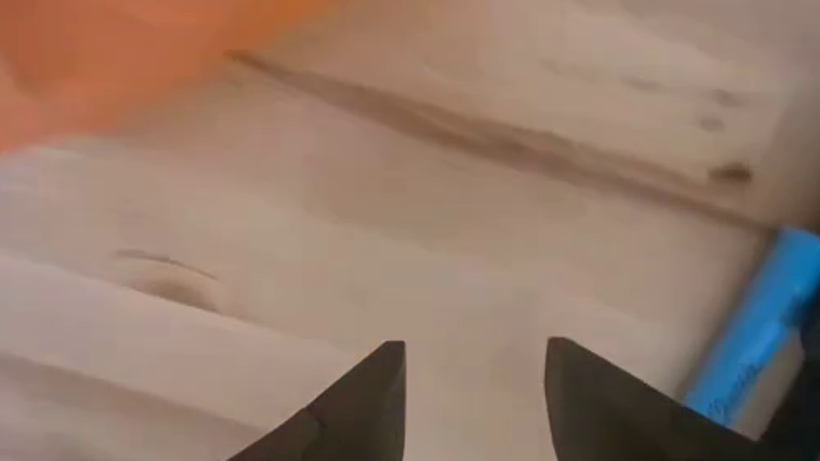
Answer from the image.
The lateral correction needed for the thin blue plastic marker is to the right.
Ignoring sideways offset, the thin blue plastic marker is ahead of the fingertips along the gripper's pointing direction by 7.6cm.
